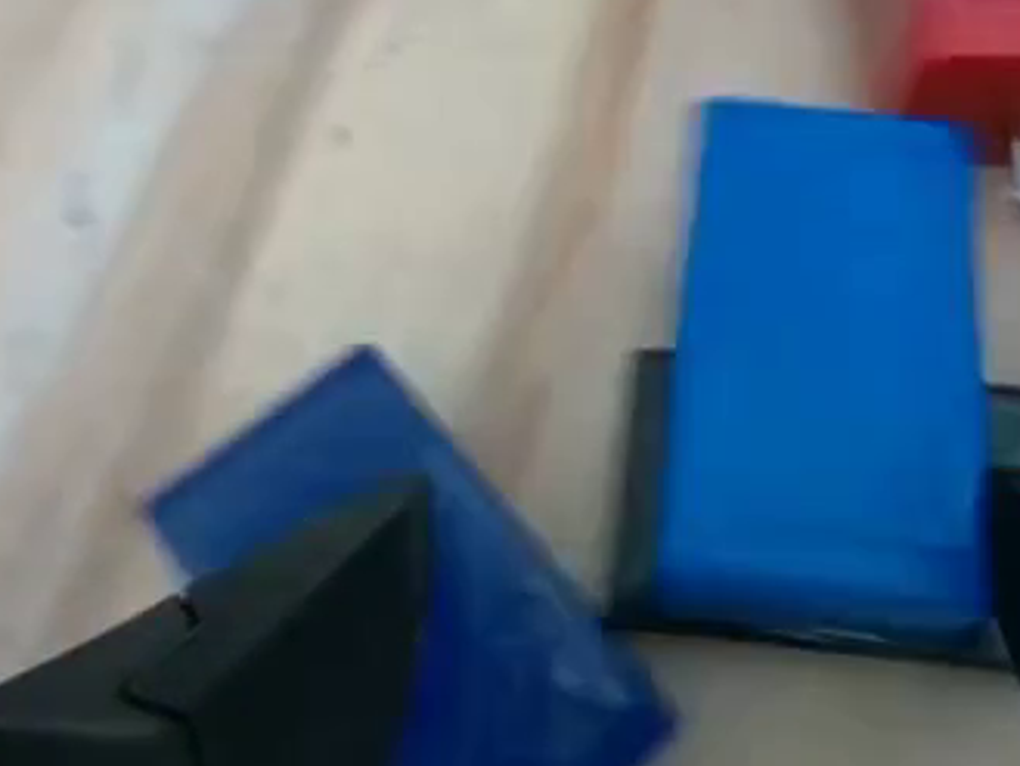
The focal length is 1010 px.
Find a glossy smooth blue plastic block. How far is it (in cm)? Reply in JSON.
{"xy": [826, 469], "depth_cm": 10.3}
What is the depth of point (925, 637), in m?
0.106
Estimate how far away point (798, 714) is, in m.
0.123
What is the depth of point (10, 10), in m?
0.162
